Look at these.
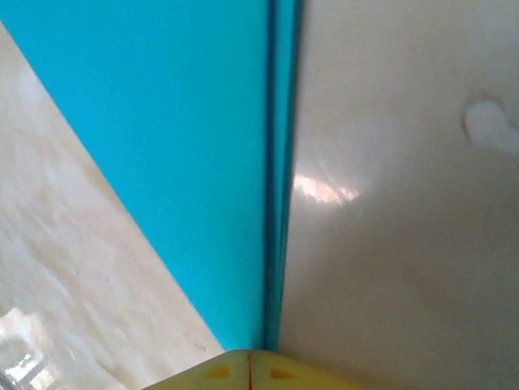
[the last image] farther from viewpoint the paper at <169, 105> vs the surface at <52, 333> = The surface at <52, 333>.
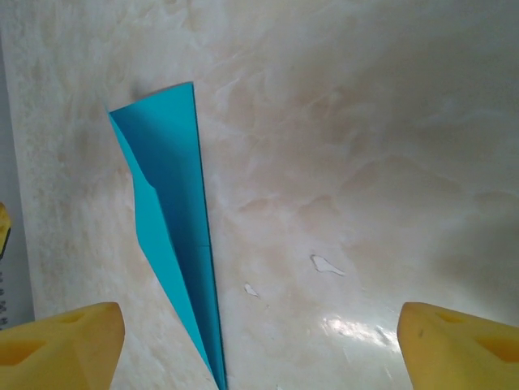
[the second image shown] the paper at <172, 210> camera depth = 20 centimetres.
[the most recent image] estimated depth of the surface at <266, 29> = 15 centimetres.
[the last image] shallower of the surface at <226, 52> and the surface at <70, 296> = The surface at <226, 52>.
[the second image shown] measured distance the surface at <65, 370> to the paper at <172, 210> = 14 centimetres.
